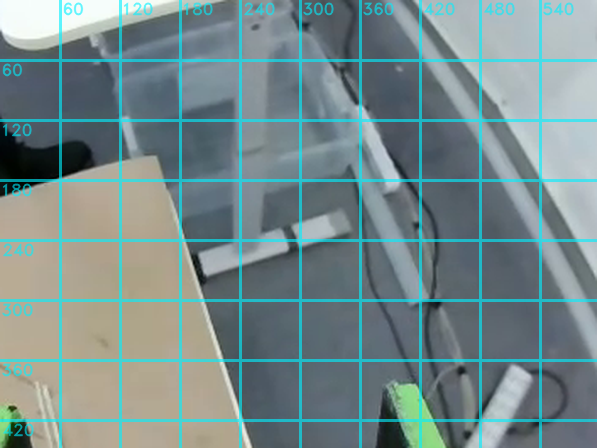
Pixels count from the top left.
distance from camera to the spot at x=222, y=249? Roughly 132.7 centimetres from the viewpoint.
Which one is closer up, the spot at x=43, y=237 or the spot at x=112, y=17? The spot at x=43, y=237 is nearer.
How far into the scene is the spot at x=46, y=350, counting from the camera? Estimated at 40.7 centimetres.
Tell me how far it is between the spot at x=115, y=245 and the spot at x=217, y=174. About 91.9 centimetres, straight-line.
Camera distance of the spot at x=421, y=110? Around 159.1 centimetres.
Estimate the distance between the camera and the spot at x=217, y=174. Close to 136.9 centimetres.
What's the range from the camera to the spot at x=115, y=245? 46.0 centimetres from the camera.
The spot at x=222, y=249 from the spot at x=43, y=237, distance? 87.2 centimetres or so.
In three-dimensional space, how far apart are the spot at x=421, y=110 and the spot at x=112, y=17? 111.5 centimetres or so.
